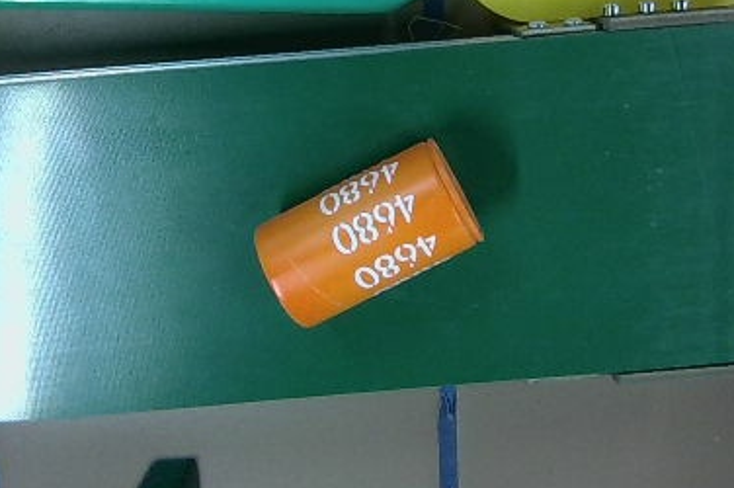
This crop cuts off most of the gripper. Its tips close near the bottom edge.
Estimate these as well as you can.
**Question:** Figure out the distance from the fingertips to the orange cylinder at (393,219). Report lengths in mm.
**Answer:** 190 mm

